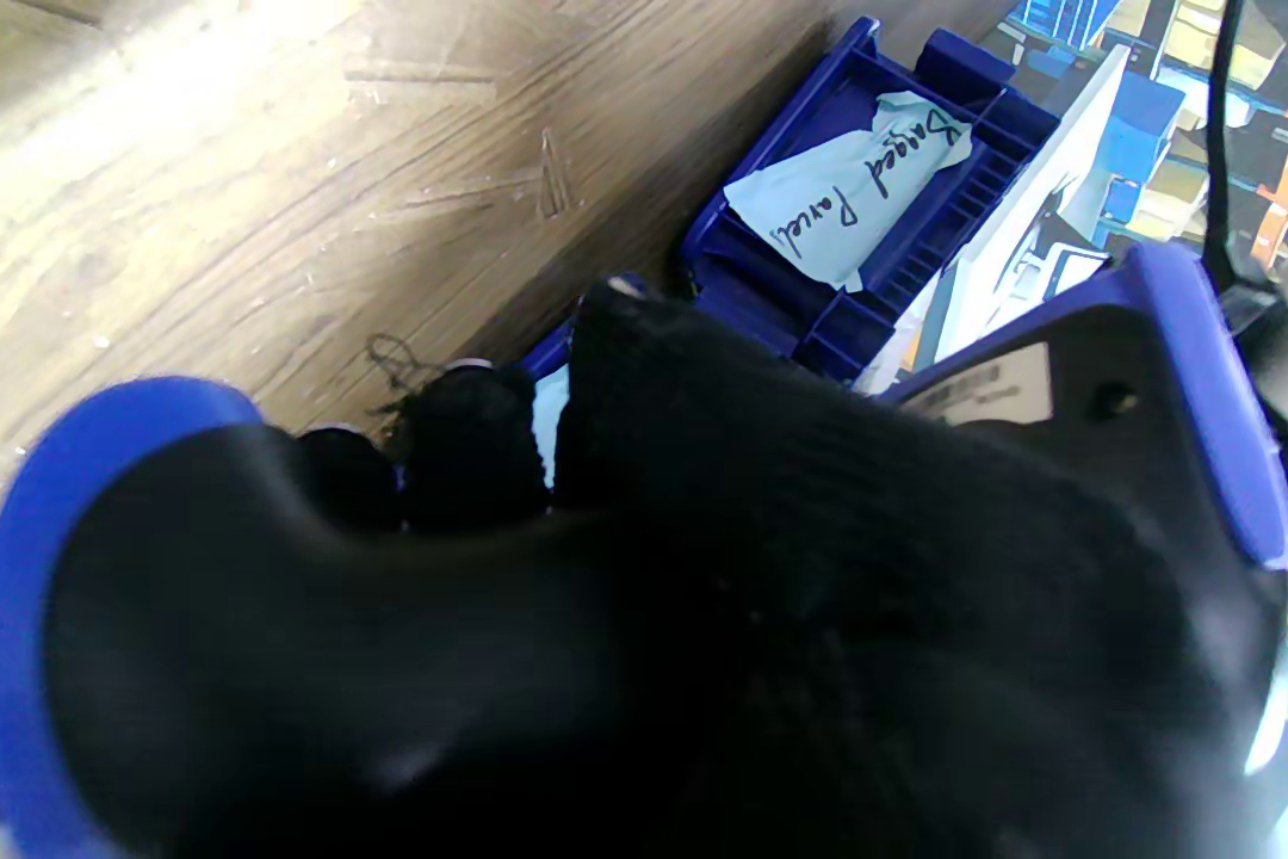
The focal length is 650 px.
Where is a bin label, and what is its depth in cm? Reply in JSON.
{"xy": [858, 191], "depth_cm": 38.9}
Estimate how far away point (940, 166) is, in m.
0.38
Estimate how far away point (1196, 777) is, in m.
0.06
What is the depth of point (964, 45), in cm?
38.8
